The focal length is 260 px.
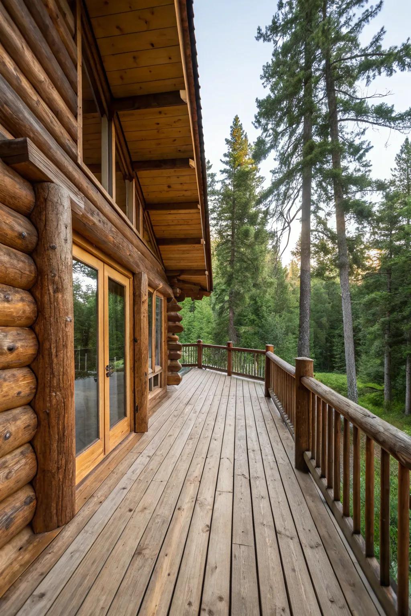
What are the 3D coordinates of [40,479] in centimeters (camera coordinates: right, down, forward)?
(-105, 110, 168)

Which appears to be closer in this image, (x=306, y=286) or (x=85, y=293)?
(x=85, y=293)

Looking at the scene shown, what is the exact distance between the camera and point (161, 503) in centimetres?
217

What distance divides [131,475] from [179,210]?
357 centimetres

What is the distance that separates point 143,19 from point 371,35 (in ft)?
31.3

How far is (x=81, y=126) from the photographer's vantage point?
7.01 ft

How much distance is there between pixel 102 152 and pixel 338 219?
26.9 ft

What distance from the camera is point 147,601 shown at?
137cm

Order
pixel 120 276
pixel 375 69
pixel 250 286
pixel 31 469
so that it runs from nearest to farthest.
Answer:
pixel 31 469
pixel 120 276
pixel 375 69
pixel 250 286

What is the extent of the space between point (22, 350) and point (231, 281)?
11.8 metres

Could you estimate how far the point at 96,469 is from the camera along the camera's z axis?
7.95ft

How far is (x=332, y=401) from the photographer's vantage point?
1930 mm

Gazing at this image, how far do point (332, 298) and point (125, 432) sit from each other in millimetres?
23794

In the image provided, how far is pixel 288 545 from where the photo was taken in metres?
1.75

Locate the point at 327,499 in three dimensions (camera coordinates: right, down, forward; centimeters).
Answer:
(97, 152, 209)

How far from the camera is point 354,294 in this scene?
17375 millimetres

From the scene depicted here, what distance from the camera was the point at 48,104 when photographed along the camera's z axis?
5.70ft

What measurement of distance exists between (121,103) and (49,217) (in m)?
1.81

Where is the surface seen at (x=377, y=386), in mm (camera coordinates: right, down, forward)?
(9391, 4306, 14344)

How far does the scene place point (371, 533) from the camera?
4.90 ft

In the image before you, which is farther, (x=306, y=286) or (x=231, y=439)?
(x=306, y=286)

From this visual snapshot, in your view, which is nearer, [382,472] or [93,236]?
[382,472]

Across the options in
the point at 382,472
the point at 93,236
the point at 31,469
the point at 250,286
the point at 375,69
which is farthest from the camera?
the point at 250,286
